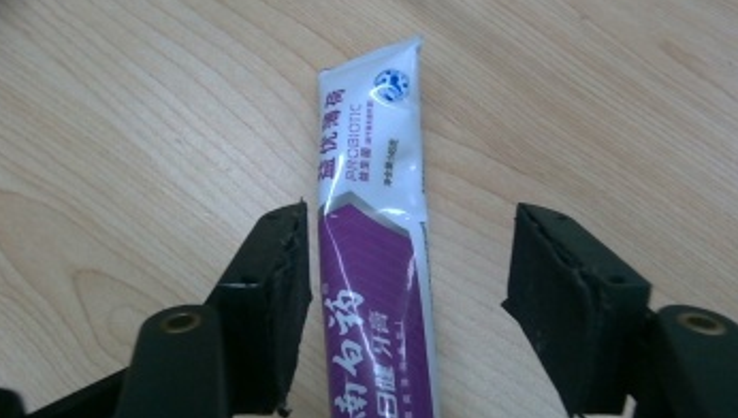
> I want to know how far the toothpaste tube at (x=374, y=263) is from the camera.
14.6 cm.
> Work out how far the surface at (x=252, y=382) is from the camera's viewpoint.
7.4 cm.
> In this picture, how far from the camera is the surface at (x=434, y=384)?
13.7 cm.
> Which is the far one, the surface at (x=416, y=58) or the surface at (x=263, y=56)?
The surface at (x=263, y=56).
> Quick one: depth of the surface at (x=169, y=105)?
18.5 cm.
